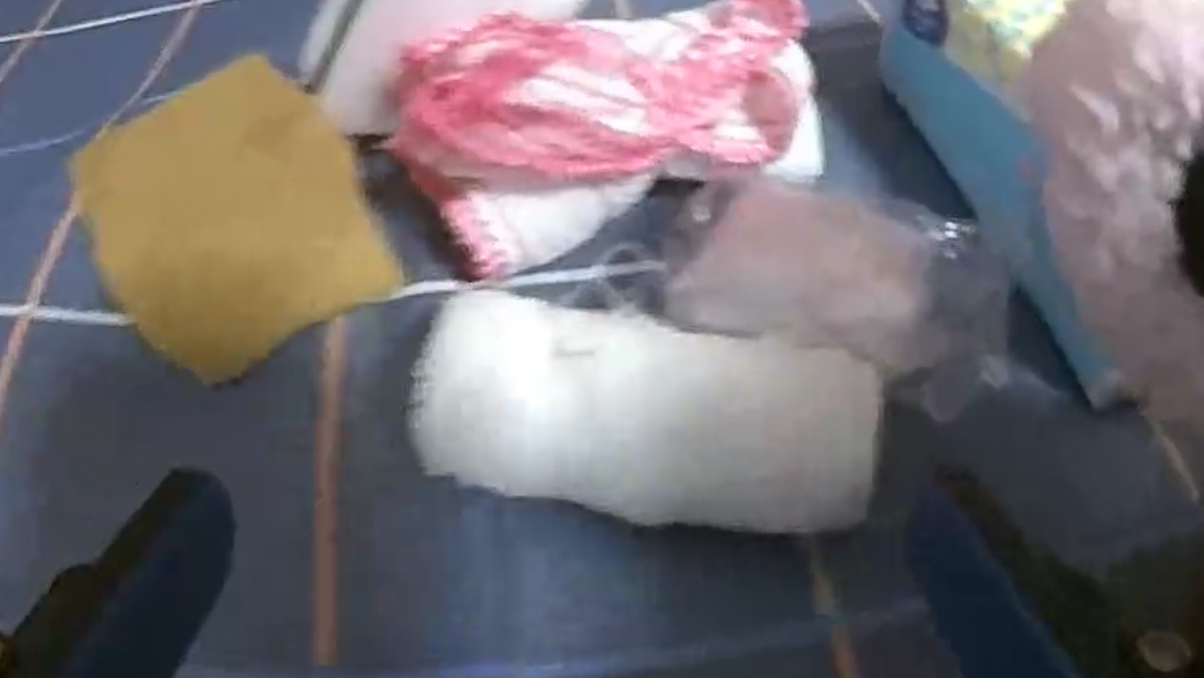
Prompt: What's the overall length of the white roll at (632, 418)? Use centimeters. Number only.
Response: 7.9

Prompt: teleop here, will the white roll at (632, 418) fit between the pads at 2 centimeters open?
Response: No

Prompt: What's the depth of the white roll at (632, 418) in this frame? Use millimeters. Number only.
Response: 131

